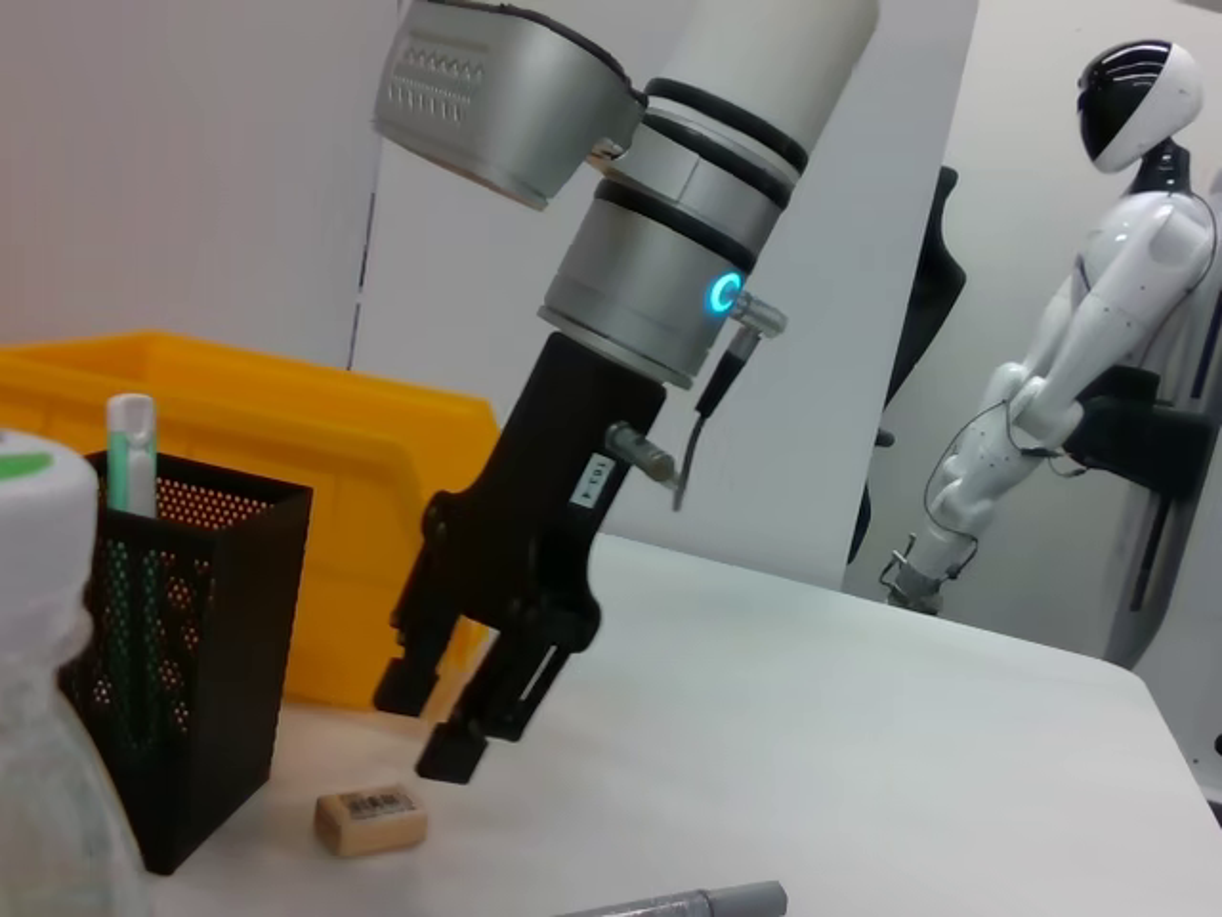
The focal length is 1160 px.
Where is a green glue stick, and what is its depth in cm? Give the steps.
Pixel: (132, 480)
Opposite edges: (107, 455), (155, 455)
Apparent size = 155 - 107 = 48 px
True size: about 1.5 cm
Depth = focal length * true size / apparent size = 1160 * 1.5 / 48 = 36.2 cm
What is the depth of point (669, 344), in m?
0.347
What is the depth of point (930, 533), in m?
1.890
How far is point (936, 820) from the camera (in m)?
0.486
